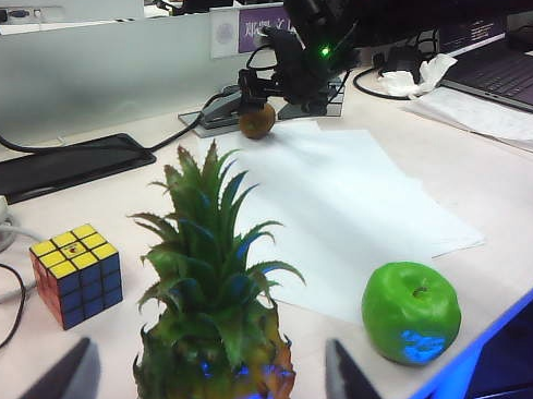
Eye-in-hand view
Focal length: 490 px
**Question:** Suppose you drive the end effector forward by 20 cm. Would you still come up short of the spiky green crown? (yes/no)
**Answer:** no

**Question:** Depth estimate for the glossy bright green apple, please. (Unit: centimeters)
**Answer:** 39.5 cm

